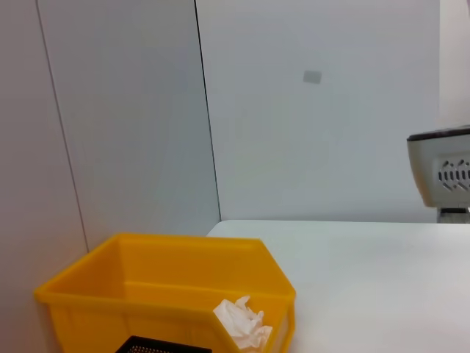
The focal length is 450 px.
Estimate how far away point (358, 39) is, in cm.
74.9
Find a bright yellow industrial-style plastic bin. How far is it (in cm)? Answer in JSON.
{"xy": [156, 287], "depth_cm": 53.2}
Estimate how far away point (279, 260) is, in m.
0.695
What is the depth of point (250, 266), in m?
0.485
